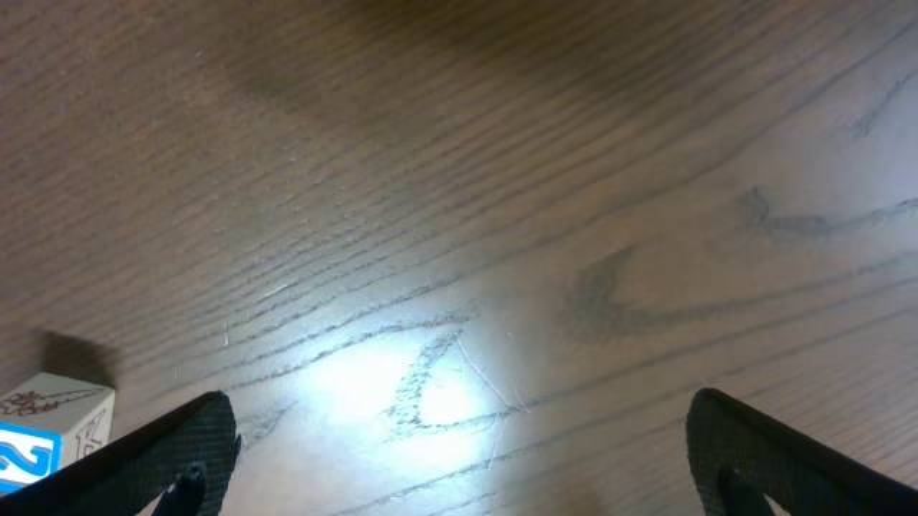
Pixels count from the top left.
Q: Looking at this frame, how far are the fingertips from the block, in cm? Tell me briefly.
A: Estimated at 16.7 cm.
